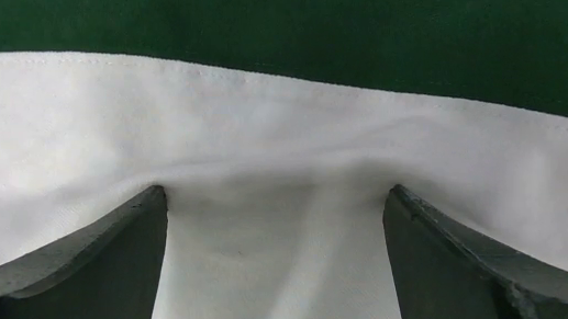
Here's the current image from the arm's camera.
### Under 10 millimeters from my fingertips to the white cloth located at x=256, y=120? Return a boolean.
False

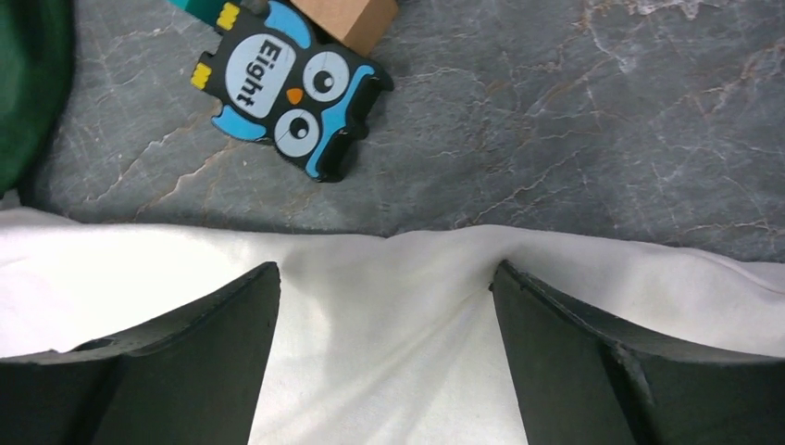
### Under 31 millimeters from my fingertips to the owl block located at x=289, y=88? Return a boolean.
False

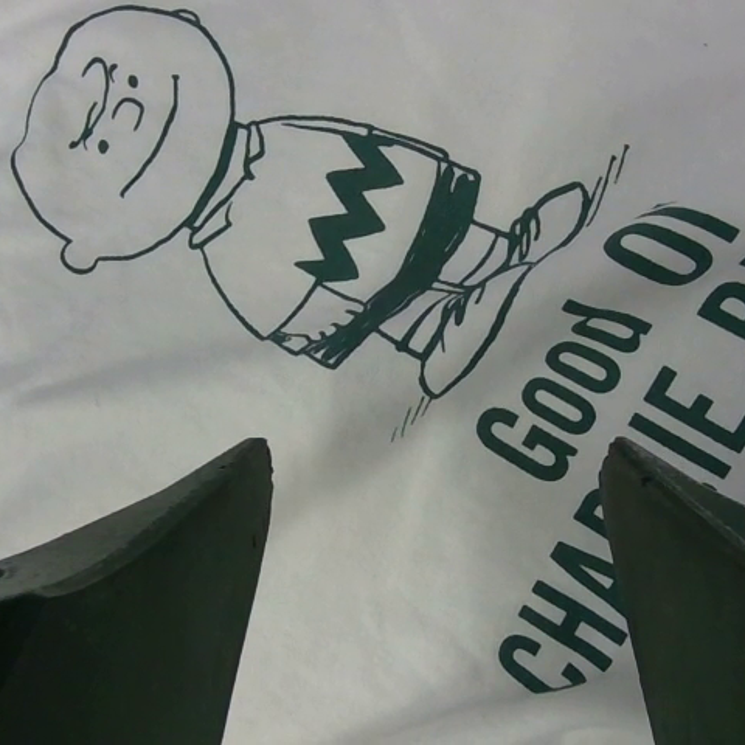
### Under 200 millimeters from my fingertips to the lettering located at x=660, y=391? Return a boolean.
True

